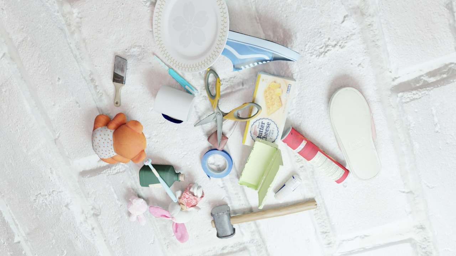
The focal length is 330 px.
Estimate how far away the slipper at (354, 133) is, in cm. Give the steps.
Edges: (342, 87), (370, 179)
Physical size across the view: about 26.3 cm
Apparent size = sqrt((370 - 342)^2 + (179 - 87)^2) = 96 px
Depth = focal length * physical size / apparent size = 330 * 26.3 / 96 = 90.4 cm
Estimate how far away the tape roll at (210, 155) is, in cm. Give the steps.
Edges: (201, 163), (232, 163)
Physical size across the view: about 9.6 cm
Apparent size = 232 - 201 = 31 px
Depth = focal length * physical size / apparent size = 330 * 9.6 / 31 = 102.2 cm
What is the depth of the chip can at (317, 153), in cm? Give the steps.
Edges: (283, 131), (345, 179)
Physical size across the view: about 22.1 cm
Apparent size = sqrt((345 - 283)^2 + (179 - 131)^2) = 78 px
Depth = focal length * physical size / apparent size = 330 * 22.1 / 78 = 93.5 cm
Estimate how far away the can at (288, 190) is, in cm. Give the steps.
Edges: (299, 176), (276, 200)
Physical size across the view: about 9.7 cm
Apparent size = sqrt((299 - 276)^2 + (200 - 176)^2) = 33 px
Depth = focal length * physical size / apparent size = 330 * 9.7 / 33 = 97.0 cm
